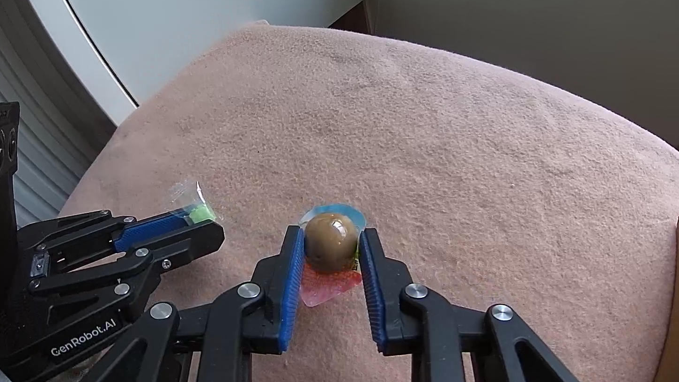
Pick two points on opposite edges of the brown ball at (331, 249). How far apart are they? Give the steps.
Actual size: about 2.7 cm
Edges: (331, 213), (331, 272)
Size in pixels = 272 - 213 = 59 px
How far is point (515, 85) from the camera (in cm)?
19.5
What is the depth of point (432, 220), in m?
0.151
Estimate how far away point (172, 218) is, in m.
0.145
